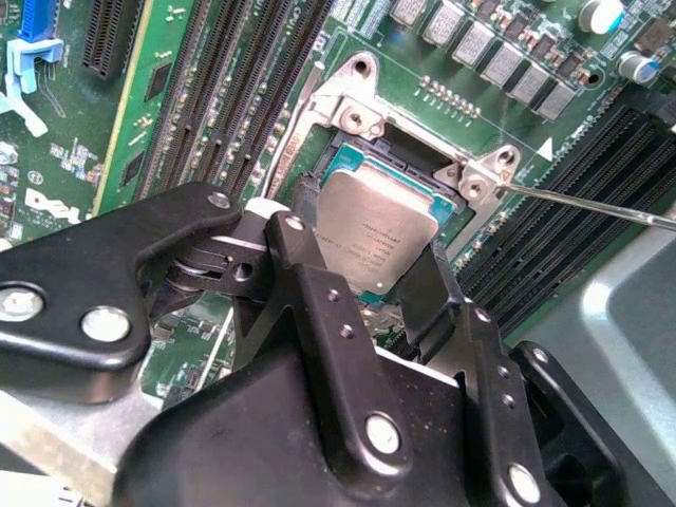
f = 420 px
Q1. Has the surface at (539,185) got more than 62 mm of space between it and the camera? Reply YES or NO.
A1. YES

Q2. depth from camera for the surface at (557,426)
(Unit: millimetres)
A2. 101 mm

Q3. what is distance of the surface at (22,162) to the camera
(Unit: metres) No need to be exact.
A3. 0.14 m

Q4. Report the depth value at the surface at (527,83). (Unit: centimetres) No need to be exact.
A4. 12 cm

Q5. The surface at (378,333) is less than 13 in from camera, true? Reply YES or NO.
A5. YES

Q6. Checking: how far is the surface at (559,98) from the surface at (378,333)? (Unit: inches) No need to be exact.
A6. 4 in

